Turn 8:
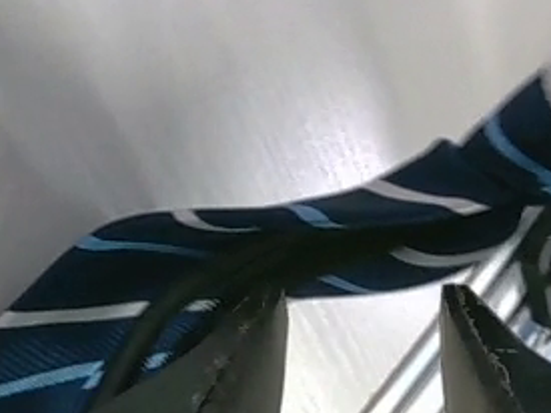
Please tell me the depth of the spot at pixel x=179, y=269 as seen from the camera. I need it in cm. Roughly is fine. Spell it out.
sixteen centimetres
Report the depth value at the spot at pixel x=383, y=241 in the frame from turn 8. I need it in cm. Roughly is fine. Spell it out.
fourteen centimetres
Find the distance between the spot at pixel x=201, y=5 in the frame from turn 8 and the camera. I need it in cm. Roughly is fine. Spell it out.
eighteen centimetres
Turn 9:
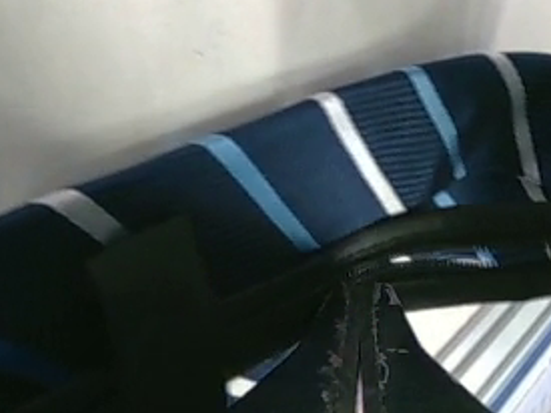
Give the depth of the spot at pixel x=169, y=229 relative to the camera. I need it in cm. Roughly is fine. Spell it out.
ten centimetres
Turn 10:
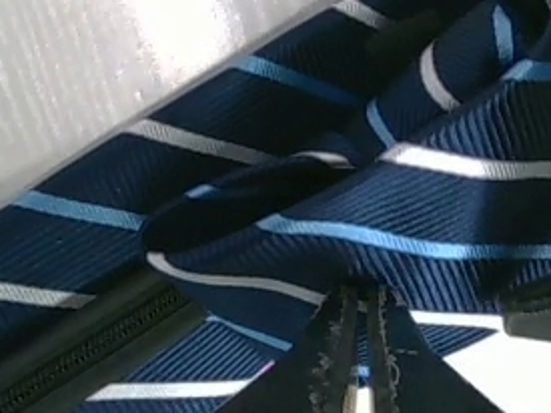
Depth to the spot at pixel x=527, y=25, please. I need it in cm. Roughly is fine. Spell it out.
fifteen centimetres
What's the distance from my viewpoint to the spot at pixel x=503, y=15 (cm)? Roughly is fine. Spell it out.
fourteen centimetres
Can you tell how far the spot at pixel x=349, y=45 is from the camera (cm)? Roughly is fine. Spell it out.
sixteen centimetres
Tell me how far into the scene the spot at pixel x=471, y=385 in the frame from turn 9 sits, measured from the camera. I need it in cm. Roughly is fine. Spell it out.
twenty-six centimetres
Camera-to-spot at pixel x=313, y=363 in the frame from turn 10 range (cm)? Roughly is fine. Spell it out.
ten centimetres
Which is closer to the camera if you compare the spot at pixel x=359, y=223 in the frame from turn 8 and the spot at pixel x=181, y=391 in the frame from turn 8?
the spot at pixel x=181, y=391 in the frame from turn 8
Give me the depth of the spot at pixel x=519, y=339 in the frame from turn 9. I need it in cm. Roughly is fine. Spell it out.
twenty-eight centimetres
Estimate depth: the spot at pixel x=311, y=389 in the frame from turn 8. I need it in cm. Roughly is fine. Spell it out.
twenty-five centimetres
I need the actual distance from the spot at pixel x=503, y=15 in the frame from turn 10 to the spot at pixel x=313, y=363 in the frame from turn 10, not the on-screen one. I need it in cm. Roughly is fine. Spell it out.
eight centimetres
